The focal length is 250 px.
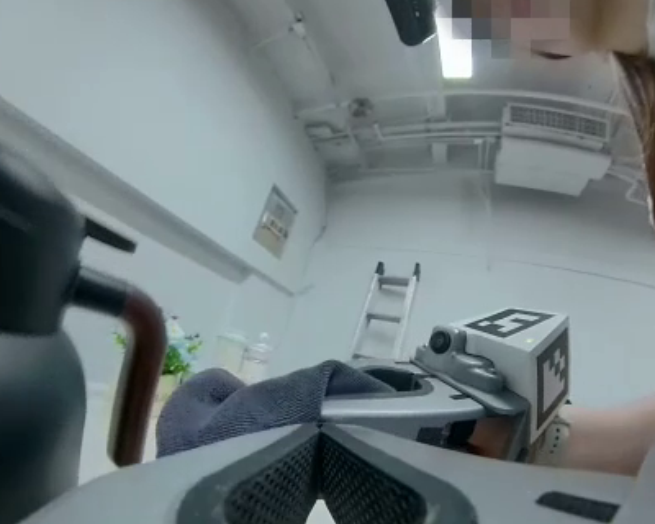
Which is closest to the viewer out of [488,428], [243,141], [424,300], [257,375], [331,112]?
[488,428]

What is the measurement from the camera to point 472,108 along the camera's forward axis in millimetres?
2062

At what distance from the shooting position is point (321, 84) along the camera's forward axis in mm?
2058

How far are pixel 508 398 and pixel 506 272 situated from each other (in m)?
2.301

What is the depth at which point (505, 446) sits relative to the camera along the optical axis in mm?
95

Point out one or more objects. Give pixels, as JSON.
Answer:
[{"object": "cloth", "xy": [243, 398]}]

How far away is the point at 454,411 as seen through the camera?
10.1 centimetres

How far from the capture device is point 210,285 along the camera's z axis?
1.711 m

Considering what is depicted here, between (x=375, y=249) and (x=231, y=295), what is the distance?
141.9 centimetres

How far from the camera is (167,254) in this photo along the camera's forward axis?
140.6 centimetres

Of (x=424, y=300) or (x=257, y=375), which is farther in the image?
(x=424, y=300)

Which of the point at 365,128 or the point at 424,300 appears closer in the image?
the point at 424,300

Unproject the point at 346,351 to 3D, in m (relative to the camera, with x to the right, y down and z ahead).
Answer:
(0.170, 0.774, 2.048)

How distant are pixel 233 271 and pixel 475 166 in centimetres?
263.1

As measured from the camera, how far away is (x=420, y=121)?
221.8 centimetres

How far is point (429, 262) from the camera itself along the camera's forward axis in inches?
86.15

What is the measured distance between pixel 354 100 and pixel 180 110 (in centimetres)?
136.5

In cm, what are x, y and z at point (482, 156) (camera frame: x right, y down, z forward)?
(157.6, -113.3, 231.1)
